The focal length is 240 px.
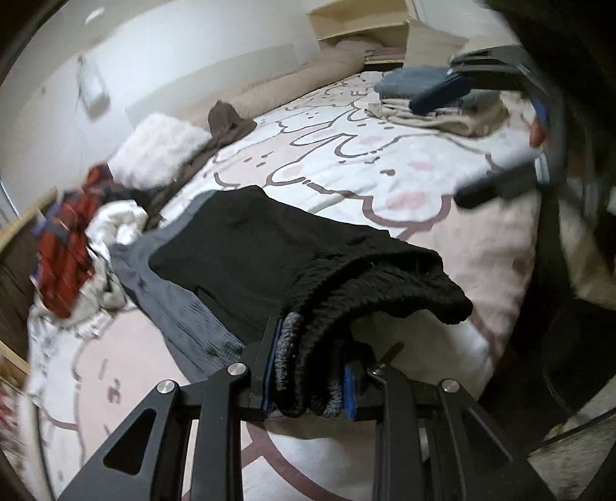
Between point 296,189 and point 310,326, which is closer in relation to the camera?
point 310,326

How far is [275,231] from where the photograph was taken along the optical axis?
10.59 inches

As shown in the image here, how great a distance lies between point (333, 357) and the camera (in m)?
0.089

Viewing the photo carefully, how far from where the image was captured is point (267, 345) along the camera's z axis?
0.089 metres

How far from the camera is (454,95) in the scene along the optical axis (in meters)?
0.107

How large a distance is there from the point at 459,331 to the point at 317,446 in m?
0.133

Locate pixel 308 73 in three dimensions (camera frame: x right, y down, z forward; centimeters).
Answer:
(2.5, -110.5, 104.8)

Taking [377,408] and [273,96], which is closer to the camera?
[377,408]

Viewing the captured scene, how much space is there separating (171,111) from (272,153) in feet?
3.201

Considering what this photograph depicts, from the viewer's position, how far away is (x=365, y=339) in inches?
6.66

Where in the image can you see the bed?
(385, 170)

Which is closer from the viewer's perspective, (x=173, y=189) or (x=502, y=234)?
(x=502, y=234)

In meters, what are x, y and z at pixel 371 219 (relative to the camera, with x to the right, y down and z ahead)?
(0.078, -0.049, 0.261)

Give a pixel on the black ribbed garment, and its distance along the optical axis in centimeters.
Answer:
(270,262), 23.6 centimeters

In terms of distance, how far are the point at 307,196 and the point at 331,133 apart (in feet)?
0.955

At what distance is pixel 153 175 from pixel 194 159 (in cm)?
15.9

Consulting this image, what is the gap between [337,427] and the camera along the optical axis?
0.416ft

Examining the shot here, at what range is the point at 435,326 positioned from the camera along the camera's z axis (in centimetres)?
15.7

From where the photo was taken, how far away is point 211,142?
0.756 meters
